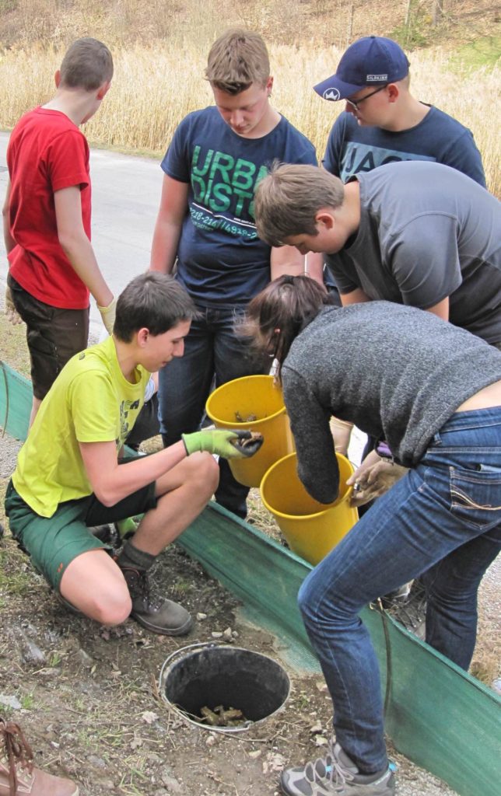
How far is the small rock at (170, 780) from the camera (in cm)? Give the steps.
Edges: (162, 771), (182, 793)
Real size ≈ 8.3 cm
Apparent size = sqrt((182 - 162)^2 + (793 - 771)^2) = 30 px
Focal length ≈ 800 px
Depth = focal length * real size / apparent size = 800 * 8.3 / 30 = 221.3 cm
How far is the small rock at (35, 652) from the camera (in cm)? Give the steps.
Edges: (22, 641), (43, 665)
Real size ≈ 10.3 cm
Apparent size = sqrt((43 - 22)^2 + (665 - 641)^2) = 32 px
Depth = focal length * real size / apparent size = 800 * 10.3 / 32 = 257.5 cm
